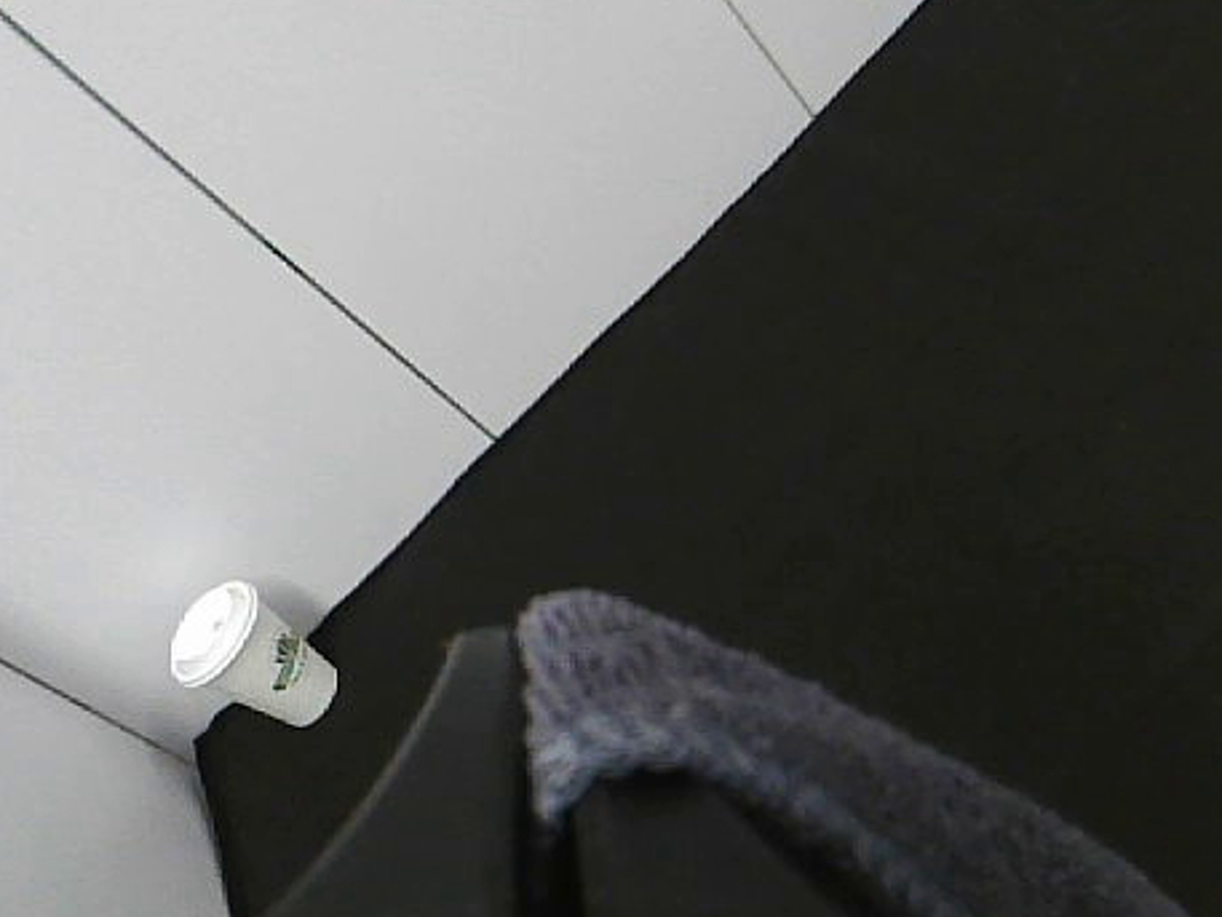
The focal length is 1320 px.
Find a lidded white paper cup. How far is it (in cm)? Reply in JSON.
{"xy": [239, 653], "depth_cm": 104.5}
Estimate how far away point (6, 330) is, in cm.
98.3
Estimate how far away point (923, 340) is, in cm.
91.6
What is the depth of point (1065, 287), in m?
0.862
